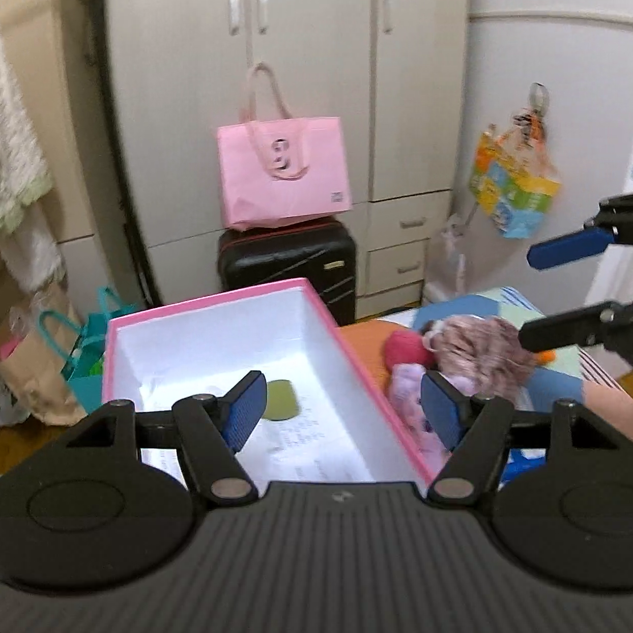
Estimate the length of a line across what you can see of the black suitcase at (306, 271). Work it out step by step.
Physical size ~ 35.1 cm
Opposite edges: (218, 271), (356, 271)
Size in pixels = 356 - 218 = 138 px
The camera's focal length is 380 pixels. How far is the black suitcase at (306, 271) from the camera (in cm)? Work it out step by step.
Depth = focal length * physical size / size in pixels = 380 * 35.1 / 138 = 96.7 cm
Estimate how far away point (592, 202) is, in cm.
74.6
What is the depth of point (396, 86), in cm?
98.5
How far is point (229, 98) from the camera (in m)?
0.833
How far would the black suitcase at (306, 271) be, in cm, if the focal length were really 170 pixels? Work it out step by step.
Depth = focal length * physical size / size in pixels = 170 * 35.1 / 138 = 43.2 cm
